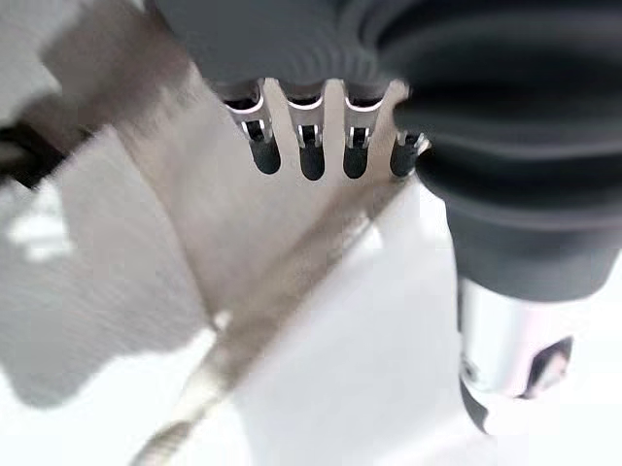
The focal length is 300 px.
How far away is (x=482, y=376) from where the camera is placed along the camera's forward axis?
0.410 feet

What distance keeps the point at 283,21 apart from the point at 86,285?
1.005 ft

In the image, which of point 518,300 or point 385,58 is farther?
point 518,300

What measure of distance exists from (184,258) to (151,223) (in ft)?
0.185

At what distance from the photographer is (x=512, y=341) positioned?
0.105m

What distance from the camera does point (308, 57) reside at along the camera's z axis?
70 millimetres

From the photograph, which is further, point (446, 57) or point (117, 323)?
point (117, 323)

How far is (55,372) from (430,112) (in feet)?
1.110

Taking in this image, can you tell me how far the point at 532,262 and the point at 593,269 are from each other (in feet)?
0.061

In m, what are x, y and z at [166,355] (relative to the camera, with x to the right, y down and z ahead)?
(-0.118, 0.083, 0.239)

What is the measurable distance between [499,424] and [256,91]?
17.5 cm

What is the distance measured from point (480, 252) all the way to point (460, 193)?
0.081 feet

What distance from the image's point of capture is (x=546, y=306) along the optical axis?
0.090m

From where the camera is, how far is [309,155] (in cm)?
17.1

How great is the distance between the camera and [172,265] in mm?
266

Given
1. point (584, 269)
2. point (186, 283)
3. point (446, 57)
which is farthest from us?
point (186, 283)

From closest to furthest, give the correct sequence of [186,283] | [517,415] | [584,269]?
[584,269], [517,415], [186,283]

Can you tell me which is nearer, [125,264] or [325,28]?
[325,28]

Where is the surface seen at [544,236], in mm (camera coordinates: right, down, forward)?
(52, -3, 70)

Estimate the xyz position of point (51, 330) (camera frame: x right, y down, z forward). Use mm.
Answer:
(-237, 71, 270)

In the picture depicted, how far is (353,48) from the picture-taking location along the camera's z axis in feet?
0.206

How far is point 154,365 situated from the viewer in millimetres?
239

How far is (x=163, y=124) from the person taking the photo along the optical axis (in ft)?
1.094
